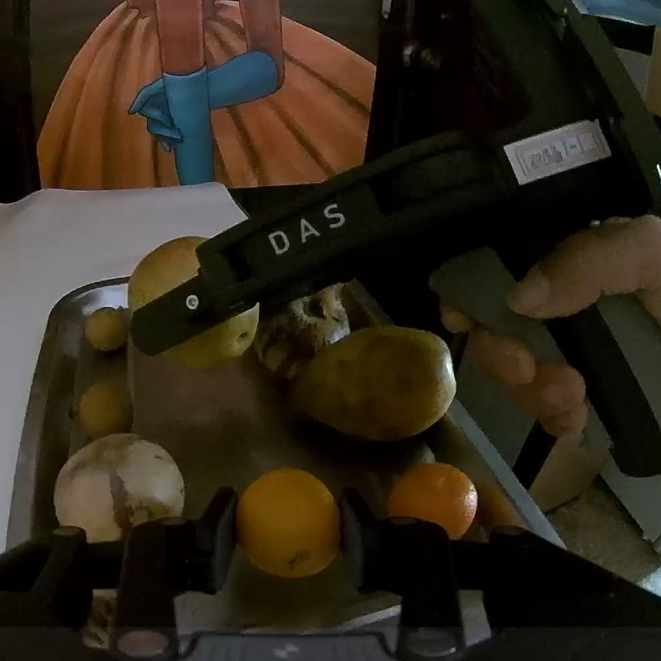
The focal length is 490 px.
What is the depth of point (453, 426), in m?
0.218
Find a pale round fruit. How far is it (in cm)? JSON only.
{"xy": [117, 486], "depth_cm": 15.5}
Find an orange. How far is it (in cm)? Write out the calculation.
Pixel: (288, 519)
Edge pixels: (289, 468), (289, 579)
Size in pixels = 579 − 468 = 111 px
Real size ≈ 3.1 cm
Distance = focal length × real size / size in pixels = 490 × 3.1 / 111 = 13.7 cm
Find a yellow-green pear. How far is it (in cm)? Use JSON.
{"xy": [164, 263], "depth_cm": 19.6}
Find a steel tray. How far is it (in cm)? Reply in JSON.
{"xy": [54, 360], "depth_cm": 25.5}
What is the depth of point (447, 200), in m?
0.114
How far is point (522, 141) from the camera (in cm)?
11.2
